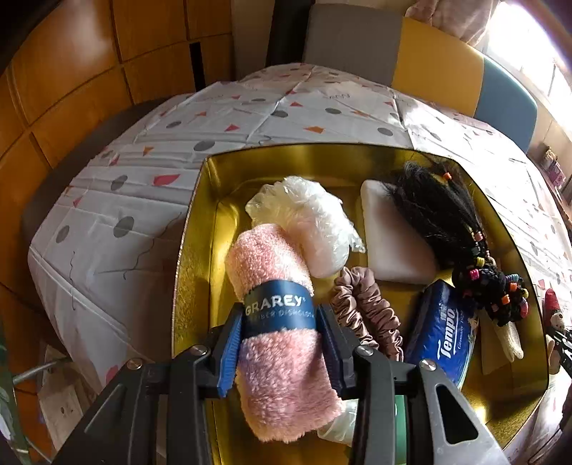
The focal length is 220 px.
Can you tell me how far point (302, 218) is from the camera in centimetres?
13.8

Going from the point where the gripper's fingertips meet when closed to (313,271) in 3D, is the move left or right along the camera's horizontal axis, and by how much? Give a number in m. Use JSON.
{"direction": "right", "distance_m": 0.021}

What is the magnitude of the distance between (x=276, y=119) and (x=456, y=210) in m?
0.288

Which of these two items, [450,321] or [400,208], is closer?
[450,321]

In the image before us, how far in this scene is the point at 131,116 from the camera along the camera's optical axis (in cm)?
40.6

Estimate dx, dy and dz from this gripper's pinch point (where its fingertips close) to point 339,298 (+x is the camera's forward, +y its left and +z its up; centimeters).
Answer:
(0.4, -3.7, 0.4)

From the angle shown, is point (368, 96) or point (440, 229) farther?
point (368, 96)

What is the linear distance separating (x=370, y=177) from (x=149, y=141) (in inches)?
13.71

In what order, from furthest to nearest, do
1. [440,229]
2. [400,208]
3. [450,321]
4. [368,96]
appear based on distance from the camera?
[368,96] → [400,208] → [440,229] → [450,321]

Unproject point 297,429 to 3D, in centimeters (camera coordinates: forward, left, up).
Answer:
(6.7, -0.7, -7.2)

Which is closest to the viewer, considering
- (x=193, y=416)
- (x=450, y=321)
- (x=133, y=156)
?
(x=193, y=416)

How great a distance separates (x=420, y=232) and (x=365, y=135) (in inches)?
8.27

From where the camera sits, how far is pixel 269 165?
19.0 cm

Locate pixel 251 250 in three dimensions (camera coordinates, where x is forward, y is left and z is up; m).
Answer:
(0.127, 0.017, 0.000)

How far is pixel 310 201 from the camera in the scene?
0.139 metres

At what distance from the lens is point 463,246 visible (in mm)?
122

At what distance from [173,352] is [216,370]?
0.115ft

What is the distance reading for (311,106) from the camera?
0.337 meters

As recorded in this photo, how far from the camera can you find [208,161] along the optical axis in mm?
167

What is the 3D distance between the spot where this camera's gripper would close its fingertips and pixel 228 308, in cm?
4.4

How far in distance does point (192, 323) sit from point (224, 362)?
0.056m

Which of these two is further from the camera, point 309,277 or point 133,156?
point 133,156

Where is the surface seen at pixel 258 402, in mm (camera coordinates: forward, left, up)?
(72, 9, -61)

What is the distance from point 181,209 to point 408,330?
22.9cm

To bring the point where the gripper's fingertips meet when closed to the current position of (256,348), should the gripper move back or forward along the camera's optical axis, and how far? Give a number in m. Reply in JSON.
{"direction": "back", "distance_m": 0.044}

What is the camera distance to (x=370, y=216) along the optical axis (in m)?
0.165

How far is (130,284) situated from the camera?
15.8 cm
